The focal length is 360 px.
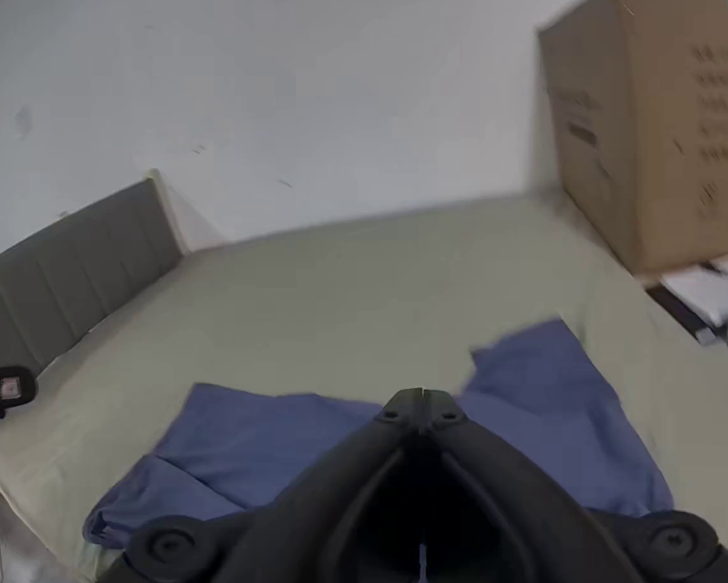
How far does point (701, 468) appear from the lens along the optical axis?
0.23m

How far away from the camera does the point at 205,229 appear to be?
1432 mm

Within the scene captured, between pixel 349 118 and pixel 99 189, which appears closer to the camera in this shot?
pixel 349 118

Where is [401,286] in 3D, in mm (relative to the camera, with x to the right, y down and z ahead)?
(77, -9, 744)

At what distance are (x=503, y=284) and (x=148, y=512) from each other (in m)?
0.68

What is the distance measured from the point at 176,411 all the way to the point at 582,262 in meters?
0.79

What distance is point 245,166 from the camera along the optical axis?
4.094 ft

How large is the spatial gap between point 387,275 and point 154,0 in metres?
1.41

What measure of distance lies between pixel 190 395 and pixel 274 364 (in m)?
0.16

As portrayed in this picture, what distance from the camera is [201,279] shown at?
111.8 centimetres

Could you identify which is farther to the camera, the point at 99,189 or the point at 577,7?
the point at 99,189

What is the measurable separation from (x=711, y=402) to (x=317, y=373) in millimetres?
549

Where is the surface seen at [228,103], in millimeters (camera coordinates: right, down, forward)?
(-508, -647, 1138)

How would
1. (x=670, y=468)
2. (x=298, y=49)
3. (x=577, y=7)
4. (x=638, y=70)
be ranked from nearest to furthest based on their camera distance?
(x=670, y=468)
(x=638, y=70)
(x=577, y=7)
(x=298, y=49)

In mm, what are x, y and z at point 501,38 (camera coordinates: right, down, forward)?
(384, -737, 833)

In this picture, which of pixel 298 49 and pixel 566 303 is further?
pixel 298 49

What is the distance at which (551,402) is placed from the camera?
37.8 cm

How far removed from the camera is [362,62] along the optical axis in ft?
3.19

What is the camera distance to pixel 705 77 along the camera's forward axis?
1.037 ft

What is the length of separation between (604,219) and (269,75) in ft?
3.60

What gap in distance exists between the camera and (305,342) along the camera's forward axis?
0.65 metres

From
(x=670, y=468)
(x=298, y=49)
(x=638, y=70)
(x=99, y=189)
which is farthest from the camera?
(x=99, y=189)

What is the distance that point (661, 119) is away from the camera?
0.38 meters
